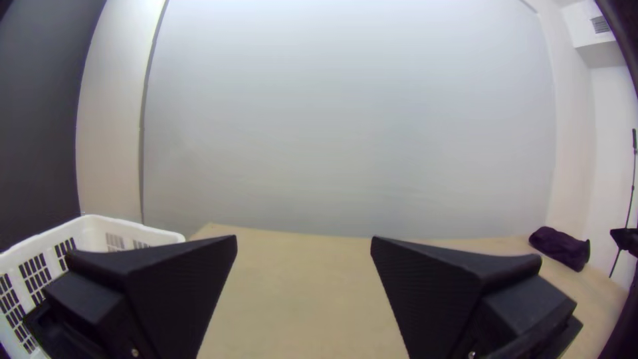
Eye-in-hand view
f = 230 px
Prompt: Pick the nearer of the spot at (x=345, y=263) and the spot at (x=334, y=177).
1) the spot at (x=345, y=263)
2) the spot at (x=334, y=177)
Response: 1

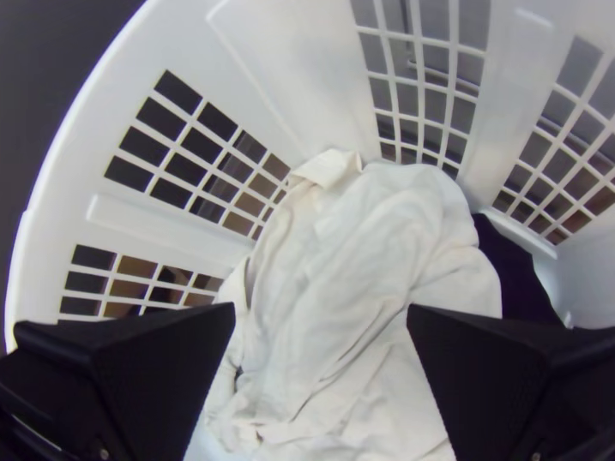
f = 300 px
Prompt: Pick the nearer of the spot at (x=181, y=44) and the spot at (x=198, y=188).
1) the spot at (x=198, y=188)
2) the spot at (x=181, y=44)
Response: 2

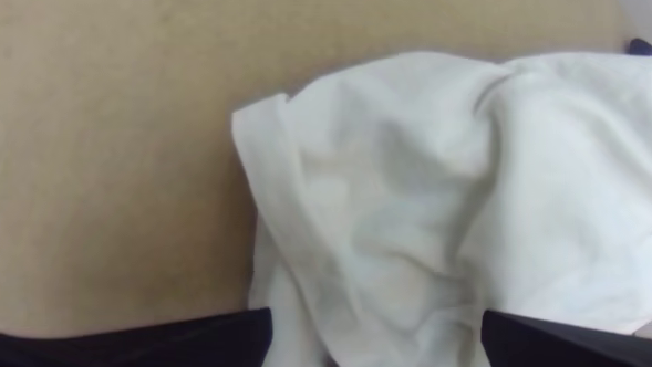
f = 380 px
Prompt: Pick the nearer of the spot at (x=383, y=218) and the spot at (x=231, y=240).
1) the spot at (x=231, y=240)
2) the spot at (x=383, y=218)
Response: 2

